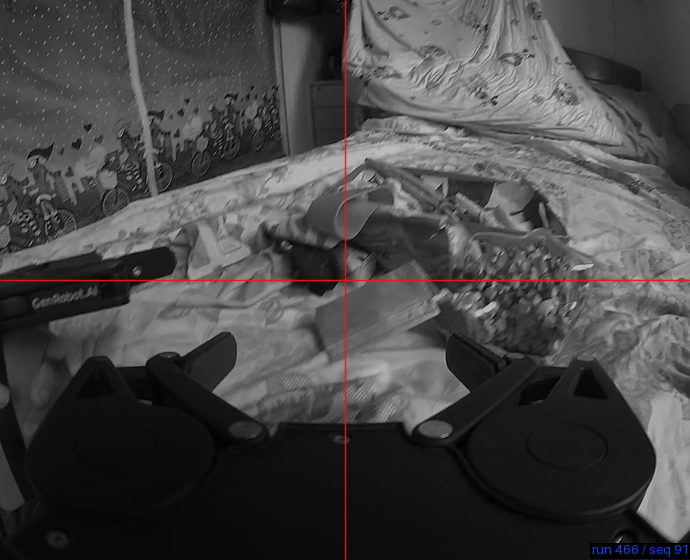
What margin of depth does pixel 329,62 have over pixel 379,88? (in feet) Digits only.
1.4
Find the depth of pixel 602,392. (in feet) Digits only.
0.2
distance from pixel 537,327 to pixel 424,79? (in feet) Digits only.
4.6
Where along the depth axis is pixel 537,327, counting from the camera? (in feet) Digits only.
0.8
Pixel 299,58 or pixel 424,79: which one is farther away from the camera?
pixel 299,58
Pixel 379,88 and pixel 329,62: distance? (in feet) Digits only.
2.3
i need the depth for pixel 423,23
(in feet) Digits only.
4.2
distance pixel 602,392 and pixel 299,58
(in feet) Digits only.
6.4
